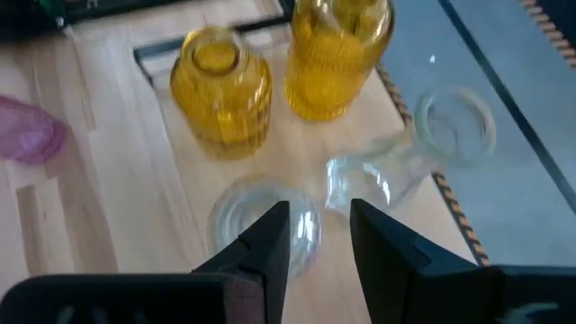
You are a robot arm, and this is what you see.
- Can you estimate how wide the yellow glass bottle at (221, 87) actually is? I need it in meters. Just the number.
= 0.056
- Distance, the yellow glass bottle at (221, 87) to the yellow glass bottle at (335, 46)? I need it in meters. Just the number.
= 0.070
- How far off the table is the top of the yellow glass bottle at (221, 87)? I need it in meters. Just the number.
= 0.240
